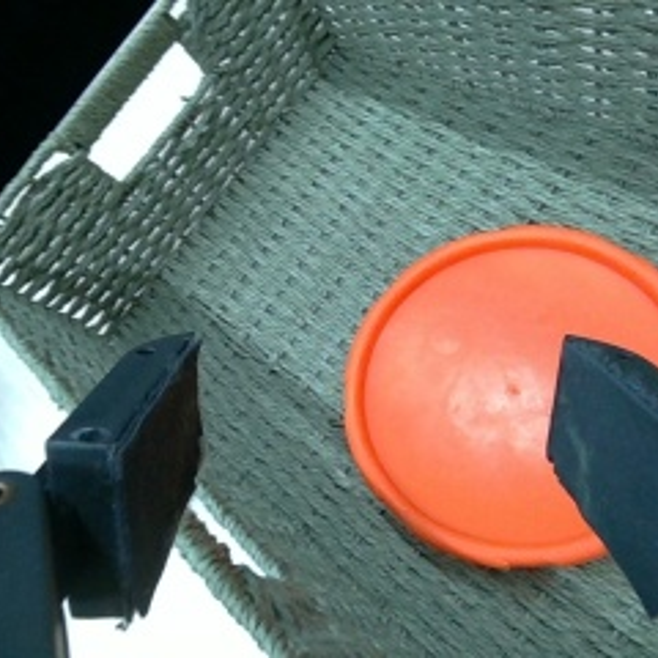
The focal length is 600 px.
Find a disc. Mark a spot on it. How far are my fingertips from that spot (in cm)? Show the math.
Where the fingertips would meet: at (364, 363), depth ≈ 11.2 cm
Disc: at (503, 398), depth ≈ 25.5 cm
Ahead = object depth - fingertip depth = 25.5 - 11.2 = 14.3 cm
Right of the fingertips ≈ 7.1 cm
Down from the fingertips ≈ 2.3 cm
Total distance = √(ahead² + right² + down²) = √(14.3² + 7.1² + 2.3²) = 16.1 cm
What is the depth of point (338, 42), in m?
0.384
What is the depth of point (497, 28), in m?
0.284
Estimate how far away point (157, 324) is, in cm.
37.5
